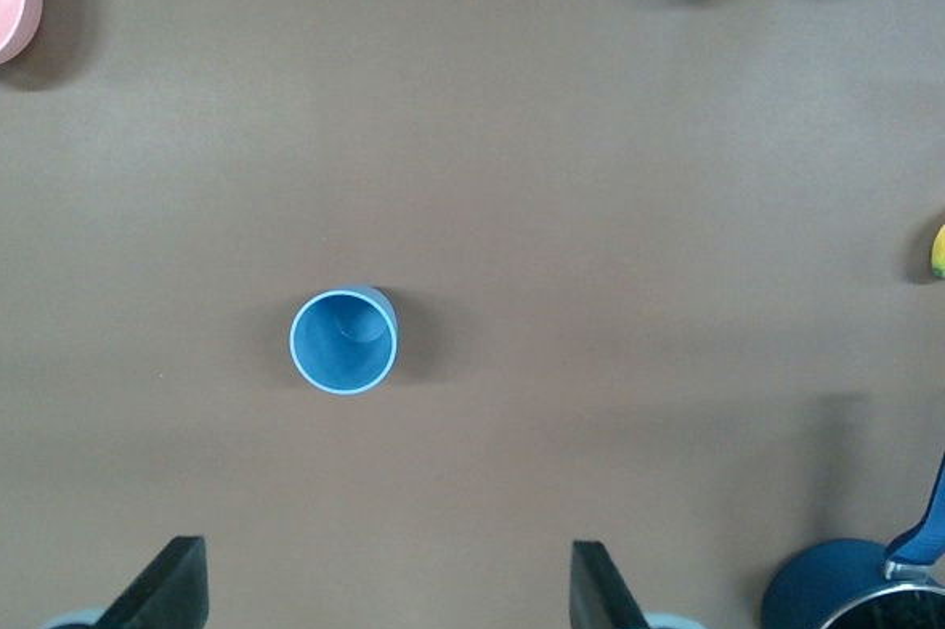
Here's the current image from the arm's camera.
How much more must the gripper move forward for its fingers to be level with the blue cup at [344, 339], in inches? Roughly 15.0 inches.
What's the sideways correction so the jaws line up with the blue cup at [344, 339], in inches? 2.6 inches to the left or so.
Gripper-frame vertical error to the blue cup at [344, 339], in inches? Just 0.3 inches up.
